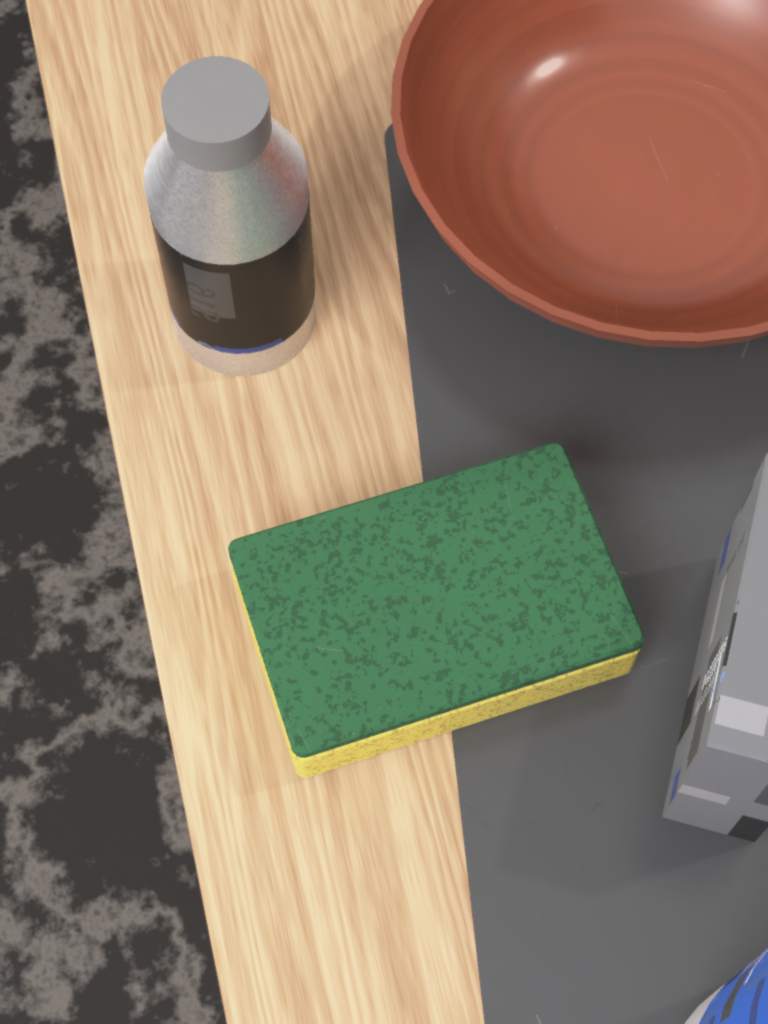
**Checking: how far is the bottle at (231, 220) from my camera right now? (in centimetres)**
Depth: 47.7 cm.

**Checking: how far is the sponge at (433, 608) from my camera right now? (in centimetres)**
Depth: 48.9 cm.

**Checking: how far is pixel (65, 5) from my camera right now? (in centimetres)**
Depth: 61.8 cm.

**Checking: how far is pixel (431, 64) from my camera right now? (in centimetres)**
Depth: 56.8 cm.

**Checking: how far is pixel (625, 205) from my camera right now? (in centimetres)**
Depth: 57.6 cm.

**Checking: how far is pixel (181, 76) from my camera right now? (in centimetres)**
Depth: 46.3 cm.

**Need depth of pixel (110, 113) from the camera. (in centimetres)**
Roughly 59.7 cm from the viewpoint.

